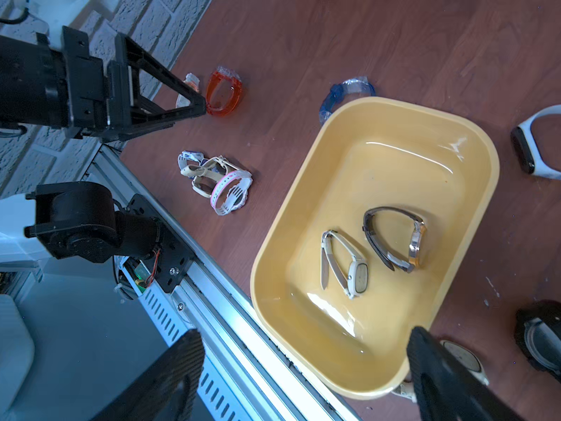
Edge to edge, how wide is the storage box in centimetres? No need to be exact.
17 cm
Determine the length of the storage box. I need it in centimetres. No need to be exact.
25 cm
